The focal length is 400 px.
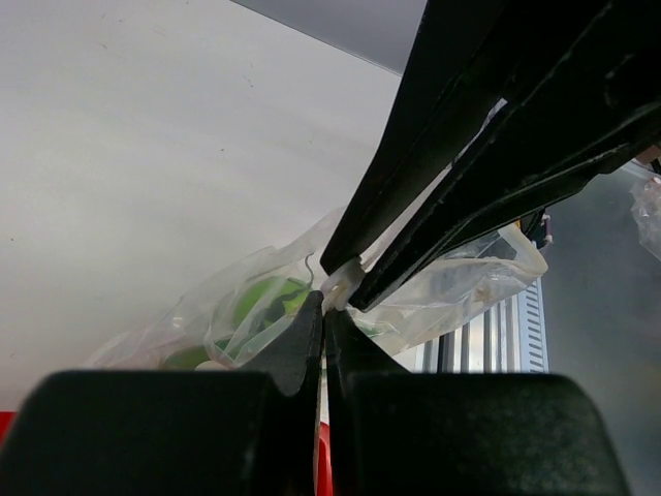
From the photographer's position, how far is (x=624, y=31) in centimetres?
6.2

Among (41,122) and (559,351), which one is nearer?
(41,122)

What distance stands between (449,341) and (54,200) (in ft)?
1.454

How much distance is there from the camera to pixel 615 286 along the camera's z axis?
1.944 ft

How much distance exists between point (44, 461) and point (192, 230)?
0.420 m

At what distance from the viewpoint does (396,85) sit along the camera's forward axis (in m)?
0.683

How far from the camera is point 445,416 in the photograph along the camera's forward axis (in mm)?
34

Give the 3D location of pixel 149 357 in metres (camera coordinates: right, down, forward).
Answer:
(-0.161, 0.093, 0.352)

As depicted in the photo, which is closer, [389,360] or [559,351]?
[389,360]

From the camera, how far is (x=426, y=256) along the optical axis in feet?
0.345

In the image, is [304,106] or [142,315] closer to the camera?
[142,315]

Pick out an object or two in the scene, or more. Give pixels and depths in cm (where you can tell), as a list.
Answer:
- bag (249,311)
- pale zipper strip (341,282): 12.2 cm

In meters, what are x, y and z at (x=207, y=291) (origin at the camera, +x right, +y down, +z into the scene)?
(-0.123, 0.040, 0.397)

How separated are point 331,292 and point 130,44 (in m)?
0.573

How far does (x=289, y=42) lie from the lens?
651 mm

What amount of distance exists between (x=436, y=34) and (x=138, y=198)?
415 mm

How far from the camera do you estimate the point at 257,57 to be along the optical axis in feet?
1.991

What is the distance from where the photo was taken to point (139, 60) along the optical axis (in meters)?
0.528
